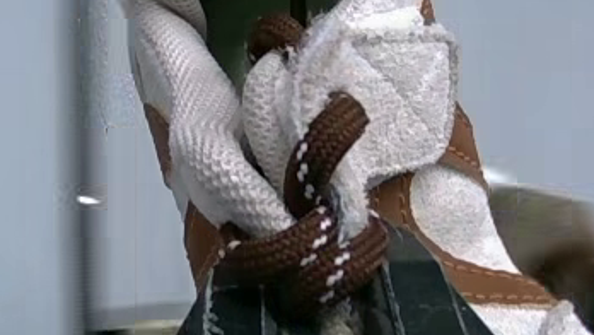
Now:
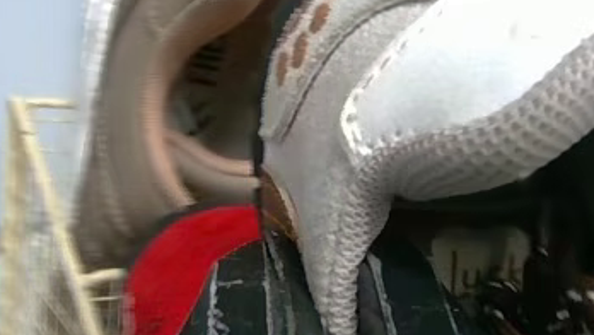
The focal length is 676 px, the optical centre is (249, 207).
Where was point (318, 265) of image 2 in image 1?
moved
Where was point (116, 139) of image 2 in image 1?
out of view
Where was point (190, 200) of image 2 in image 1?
out of view
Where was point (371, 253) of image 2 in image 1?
on the gripper
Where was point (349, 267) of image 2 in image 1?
moved
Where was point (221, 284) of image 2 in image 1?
on the gripper
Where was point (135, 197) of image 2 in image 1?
out of view
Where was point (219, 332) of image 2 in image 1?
on the gripper
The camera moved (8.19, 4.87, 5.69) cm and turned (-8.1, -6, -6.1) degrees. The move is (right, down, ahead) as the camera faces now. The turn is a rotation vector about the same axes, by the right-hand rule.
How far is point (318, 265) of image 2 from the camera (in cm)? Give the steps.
In image 1: it moved, so can't triangulate
Depth ≈ 7.2 cm
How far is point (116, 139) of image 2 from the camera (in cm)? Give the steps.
In image 1: out of view, so can't triangulate
Depth ≈ 20.2 cm
